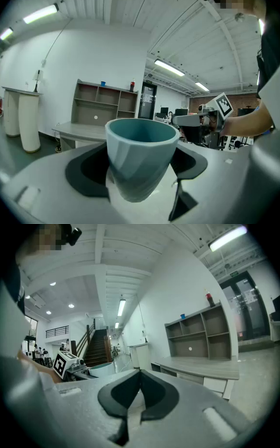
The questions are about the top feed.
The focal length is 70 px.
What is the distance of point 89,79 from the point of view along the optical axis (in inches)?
36.17

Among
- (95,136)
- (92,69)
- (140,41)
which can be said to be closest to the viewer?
(95,136)

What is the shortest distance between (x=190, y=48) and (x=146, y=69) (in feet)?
6.379

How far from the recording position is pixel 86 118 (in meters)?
0.942

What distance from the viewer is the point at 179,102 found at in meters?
4.803

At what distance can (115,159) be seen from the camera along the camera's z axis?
0.232 feet

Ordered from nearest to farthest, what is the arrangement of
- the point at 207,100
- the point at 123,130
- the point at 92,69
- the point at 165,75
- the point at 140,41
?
the point at 123,130 → the point at 92,69 → the point at 140,41 → the point at 165,75 → the point at 207,100

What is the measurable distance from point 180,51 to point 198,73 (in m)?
1.506

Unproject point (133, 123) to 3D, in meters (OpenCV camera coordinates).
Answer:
(-0.010, 0.017, 0.112)

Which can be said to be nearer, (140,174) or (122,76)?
(140,174)

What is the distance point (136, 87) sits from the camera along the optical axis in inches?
45.93

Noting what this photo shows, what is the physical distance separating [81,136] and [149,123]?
77.0cm

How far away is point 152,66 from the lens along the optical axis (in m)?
2.701

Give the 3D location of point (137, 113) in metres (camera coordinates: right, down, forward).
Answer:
(-0.044, 0.030, 1.102)

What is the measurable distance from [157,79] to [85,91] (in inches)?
146.96

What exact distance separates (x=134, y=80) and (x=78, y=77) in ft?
2.999

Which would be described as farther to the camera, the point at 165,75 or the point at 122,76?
the point at 165,75

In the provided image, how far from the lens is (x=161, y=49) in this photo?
1679 millimetres

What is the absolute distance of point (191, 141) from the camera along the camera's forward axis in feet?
0.675

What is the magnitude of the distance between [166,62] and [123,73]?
2061 millimetres

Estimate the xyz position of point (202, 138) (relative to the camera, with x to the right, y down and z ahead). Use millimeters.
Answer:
(195, 84, 181)

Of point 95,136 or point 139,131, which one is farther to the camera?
point 95,136

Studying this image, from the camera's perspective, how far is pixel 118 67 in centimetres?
104.2
